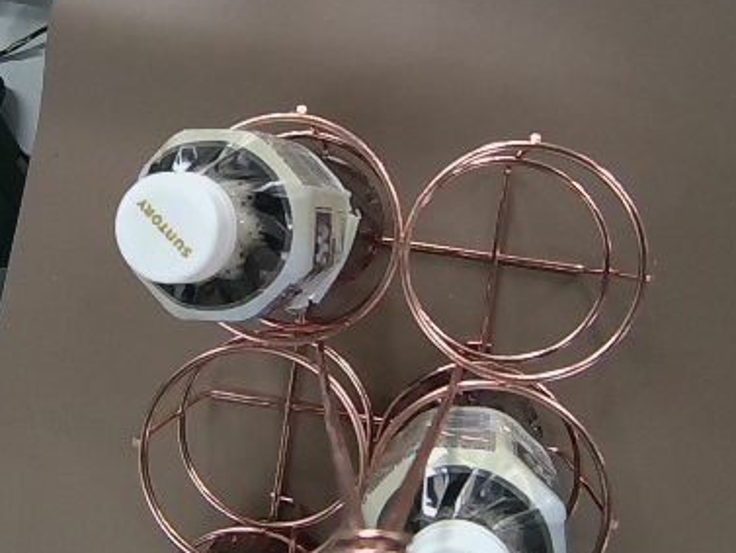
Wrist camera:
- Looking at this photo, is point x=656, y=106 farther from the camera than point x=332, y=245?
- yes
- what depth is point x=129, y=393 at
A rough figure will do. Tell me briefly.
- Its depth is about 18 in.
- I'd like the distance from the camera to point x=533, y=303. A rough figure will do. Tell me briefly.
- Point x=533, y=303 sits about 18 in away.
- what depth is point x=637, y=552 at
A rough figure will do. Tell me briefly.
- About 18 in from the camera.
